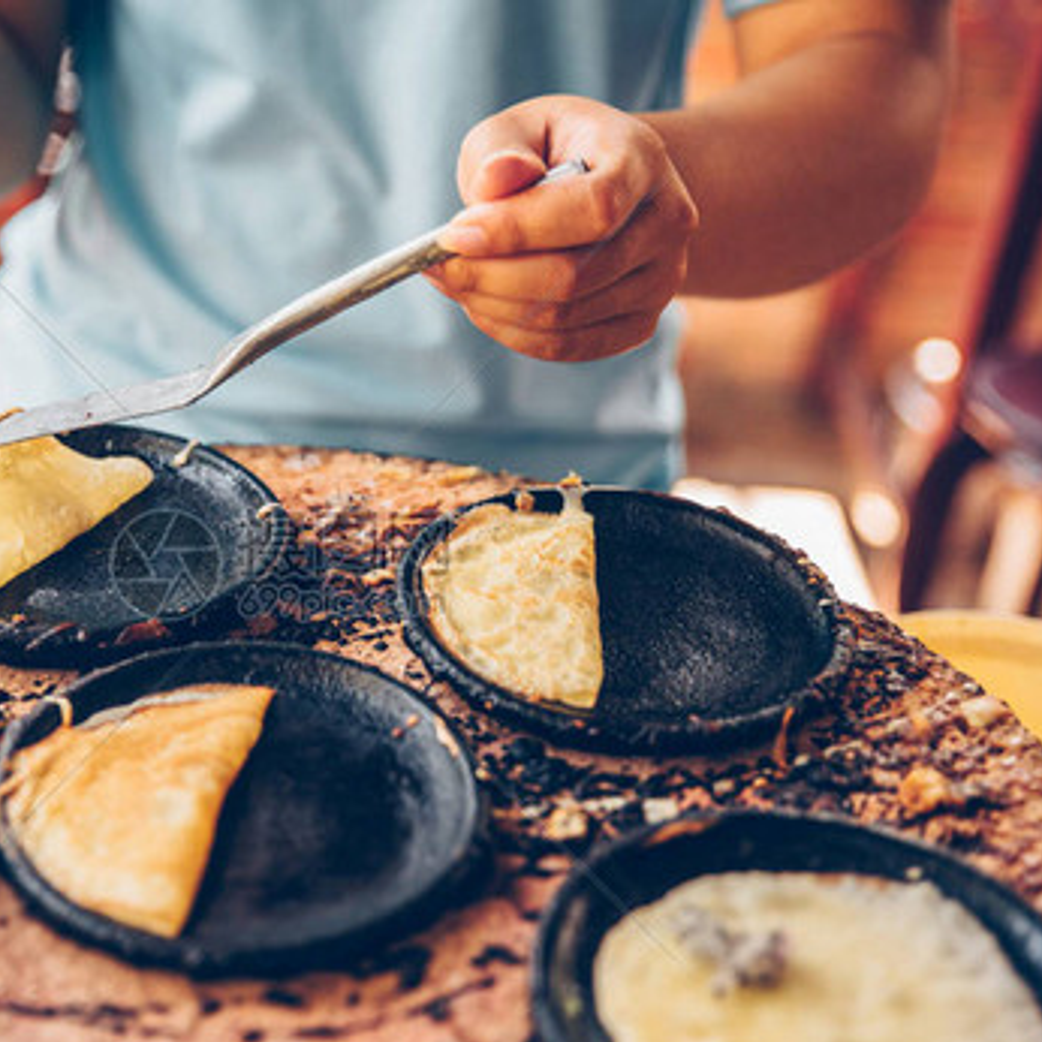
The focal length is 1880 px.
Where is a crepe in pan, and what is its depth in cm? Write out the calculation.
Position in the image: (134, 799)
Edge pixels: (46, 880), (266, 688)
Apparent span = sqrt((266 - 46)^2 + (880 - 688)^2) = 292 px
Actual span: about 8.4 cm
Depth = focal length * actual span / apparent span = 1880 * 8.4 / 292 = 54.1 cm
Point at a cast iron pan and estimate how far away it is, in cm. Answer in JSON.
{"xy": [290, 814], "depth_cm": 54.9}
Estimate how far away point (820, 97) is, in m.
0.673
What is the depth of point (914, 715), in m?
0.598
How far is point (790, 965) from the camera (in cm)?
50.0
